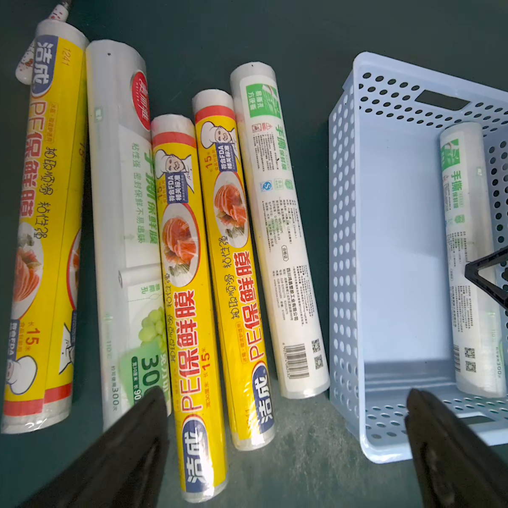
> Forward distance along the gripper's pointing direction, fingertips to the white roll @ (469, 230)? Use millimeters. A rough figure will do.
229 mm.
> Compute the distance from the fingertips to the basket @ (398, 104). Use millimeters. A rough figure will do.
332 mm.
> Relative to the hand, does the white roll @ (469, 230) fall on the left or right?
Right.
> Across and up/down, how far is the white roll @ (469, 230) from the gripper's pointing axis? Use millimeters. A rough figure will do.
Right: 199 mm, down: 41 mm.
